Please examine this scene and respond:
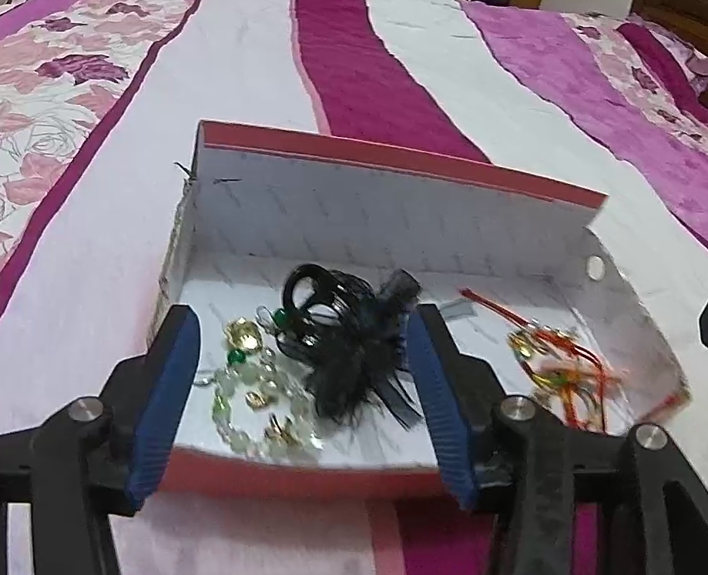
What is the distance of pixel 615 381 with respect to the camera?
0.878 ft

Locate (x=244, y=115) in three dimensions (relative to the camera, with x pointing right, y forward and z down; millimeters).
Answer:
(-107, 436, -168)

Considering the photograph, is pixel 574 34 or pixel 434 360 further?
pixel 574 34

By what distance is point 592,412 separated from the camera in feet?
0.828

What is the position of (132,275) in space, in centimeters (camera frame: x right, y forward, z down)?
(-12.3, 24.6, -0.4)

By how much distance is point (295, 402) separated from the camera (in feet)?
0.712

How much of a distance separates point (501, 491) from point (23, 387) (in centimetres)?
20.4

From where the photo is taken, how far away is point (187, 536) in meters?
0.160

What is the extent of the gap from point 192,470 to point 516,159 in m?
0.478

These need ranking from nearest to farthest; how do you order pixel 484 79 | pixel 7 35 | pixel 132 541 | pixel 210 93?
1. pixel 132 541
2. pixel 210 93
3. pixel 7 35
4. pixel 484 79

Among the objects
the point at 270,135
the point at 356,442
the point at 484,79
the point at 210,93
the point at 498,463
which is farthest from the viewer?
the point at 484,79

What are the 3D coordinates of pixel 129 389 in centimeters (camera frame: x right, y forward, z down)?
(-4.2, 8.2, 2.1)

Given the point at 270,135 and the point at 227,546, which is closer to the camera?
the point at 227,546

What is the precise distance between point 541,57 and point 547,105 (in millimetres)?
363

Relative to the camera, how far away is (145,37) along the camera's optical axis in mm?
569

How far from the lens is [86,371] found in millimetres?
195

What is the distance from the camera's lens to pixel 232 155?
23.9 cm

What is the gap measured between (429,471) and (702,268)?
1.439ft

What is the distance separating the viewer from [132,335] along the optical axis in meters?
0.218

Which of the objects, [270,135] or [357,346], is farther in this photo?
[270,135]

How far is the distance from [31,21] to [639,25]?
1.905 metres

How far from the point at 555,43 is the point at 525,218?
3.428ft

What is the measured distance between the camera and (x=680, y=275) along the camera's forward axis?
391 millimetres
